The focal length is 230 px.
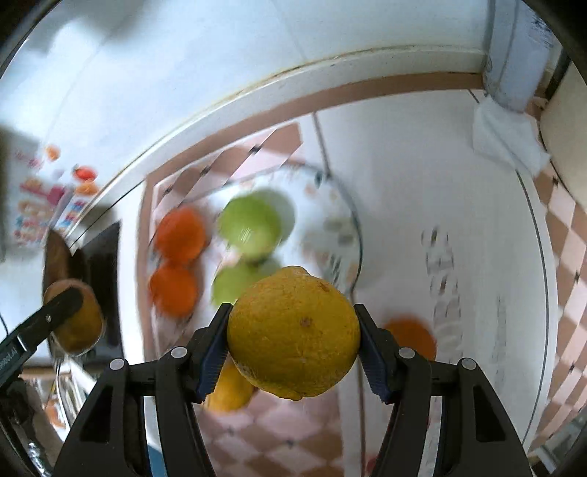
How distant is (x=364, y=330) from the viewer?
0.087 metres

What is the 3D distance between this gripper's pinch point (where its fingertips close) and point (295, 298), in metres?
0.048

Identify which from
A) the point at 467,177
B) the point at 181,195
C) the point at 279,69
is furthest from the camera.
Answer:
the point at 181,195

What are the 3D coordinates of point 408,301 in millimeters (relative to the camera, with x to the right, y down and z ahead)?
(103, 46, 179)

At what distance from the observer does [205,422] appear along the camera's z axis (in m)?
0.231

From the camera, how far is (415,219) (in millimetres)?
187

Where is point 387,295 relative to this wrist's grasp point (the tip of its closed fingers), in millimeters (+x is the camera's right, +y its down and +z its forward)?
(84, 5, 58)

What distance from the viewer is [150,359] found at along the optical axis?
0.284 meters

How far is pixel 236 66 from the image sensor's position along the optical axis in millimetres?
199

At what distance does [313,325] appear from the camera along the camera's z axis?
0.079 metres

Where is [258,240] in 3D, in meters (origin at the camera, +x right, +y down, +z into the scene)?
(-0.028, -0.007, 0.189)

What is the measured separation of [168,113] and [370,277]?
1.090ft

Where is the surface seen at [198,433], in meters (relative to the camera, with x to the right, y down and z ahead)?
(-0.024, 0.047, 0.040)

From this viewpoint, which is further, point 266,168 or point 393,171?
point 266,168

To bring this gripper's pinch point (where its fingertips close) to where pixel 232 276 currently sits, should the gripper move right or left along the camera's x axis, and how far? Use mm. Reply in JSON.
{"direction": "left", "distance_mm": 52}

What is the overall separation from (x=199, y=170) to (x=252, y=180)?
0.415 ft

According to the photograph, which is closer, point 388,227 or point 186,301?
point 388,227

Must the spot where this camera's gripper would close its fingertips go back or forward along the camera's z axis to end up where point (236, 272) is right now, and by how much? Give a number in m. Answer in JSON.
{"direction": "forward", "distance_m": 0.058}

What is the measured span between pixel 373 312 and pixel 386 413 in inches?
4.26

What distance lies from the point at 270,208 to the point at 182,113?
219mm

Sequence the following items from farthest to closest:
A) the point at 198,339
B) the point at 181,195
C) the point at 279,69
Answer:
the point at 181,195 > the point at 279,69 > the point at 198,339

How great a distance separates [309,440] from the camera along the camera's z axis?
183 millimetres

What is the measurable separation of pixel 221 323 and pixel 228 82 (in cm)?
27.9

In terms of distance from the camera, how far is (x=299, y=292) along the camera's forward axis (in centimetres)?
8.7

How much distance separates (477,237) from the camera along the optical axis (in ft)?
0.529

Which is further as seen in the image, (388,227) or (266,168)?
(266,168)

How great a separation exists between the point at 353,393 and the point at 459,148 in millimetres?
274
